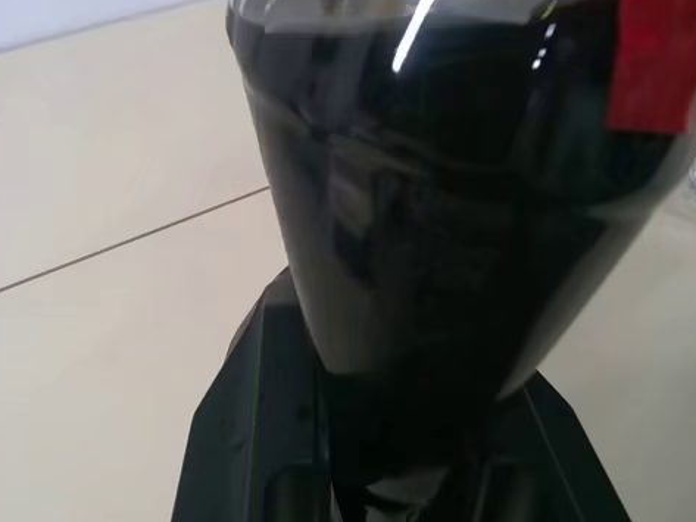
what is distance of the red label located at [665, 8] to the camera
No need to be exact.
0.05 meters.

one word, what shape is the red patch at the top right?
rectangular

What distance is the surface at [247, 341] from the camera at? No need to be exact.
0.07 meters.

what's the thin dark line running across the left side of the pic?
a seam in the pale surface

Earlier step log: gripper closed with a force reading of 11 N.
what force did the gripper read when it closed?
11 N

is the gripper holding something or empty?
holding something

